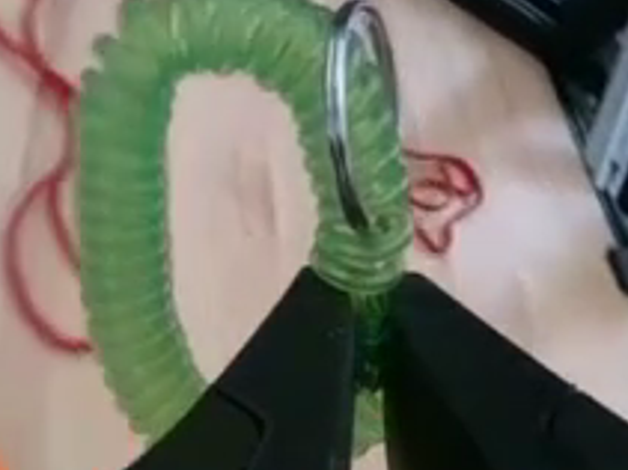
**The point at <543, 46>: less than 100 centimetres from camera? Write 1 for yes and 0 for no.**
1

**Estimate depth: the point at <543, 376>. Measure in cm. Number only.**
7.9

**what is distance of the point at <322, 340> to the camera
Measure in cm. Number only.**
8.7

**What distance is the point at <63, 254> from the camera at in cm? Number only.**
26.3

